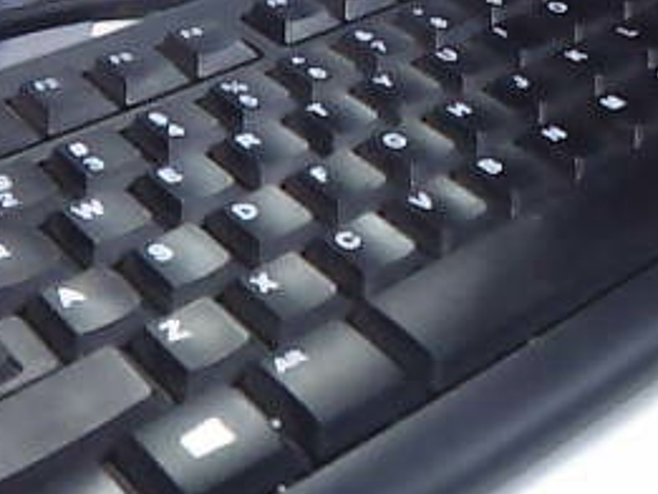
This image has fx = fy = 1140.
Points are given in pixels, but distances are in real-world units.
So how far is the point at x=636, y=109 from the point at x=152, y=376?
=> 12.2 cm
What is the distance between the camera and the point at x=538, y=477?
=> 19.5 cm
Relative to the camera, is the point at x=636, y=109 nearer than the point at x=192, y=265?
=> no
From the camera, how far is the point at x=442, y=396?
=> 18.9 cm
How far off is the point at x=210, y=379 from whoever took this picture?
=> 18.8 cm
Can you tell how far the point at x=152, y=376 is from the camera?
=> 19.1 cm
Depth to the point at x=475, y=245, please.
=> 21.1 cm
